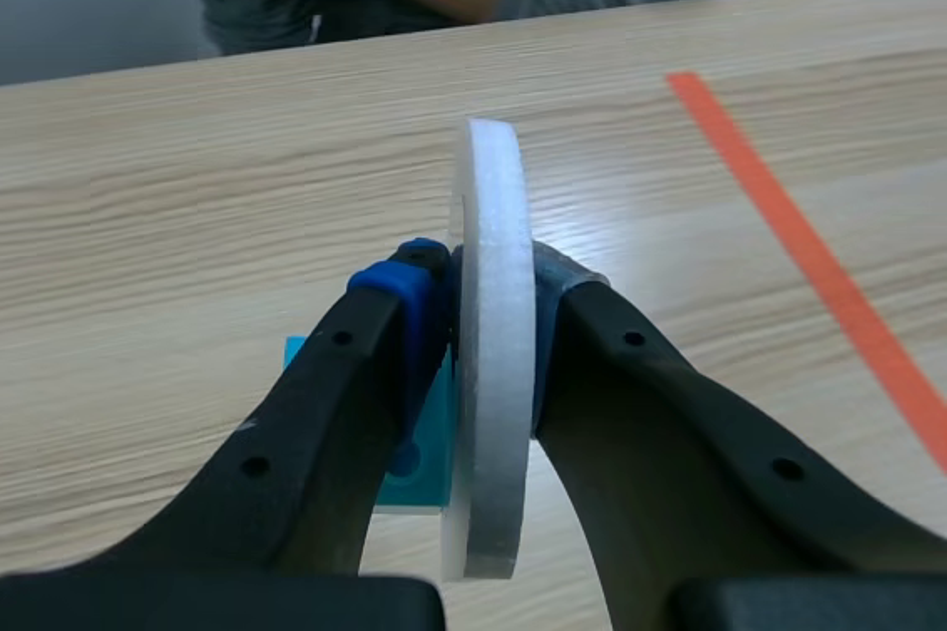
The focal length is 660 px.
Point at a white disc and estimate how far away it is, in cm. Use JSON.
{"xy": [491, 216], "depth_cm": 11.9}
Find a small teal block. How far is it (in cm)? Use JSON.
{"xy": [417, 484], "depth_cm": 14.4}
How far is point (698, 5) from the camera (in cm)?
39.9
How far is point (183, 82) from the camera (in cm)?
34.0
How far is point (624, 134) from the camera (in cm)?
33.2
